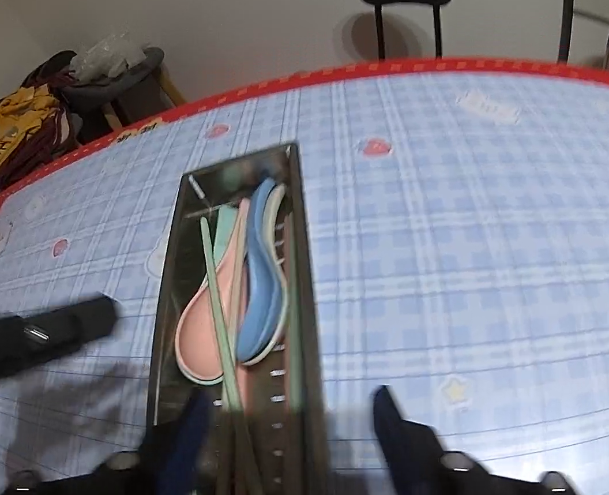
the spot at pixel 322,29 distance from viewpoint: 97.6cm
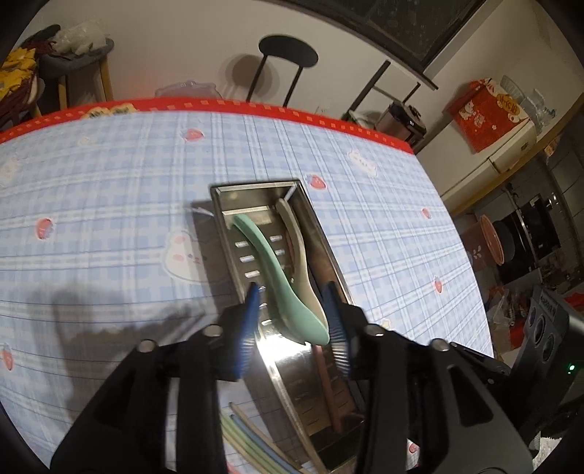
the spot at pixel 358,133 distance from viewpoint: 43.9cm
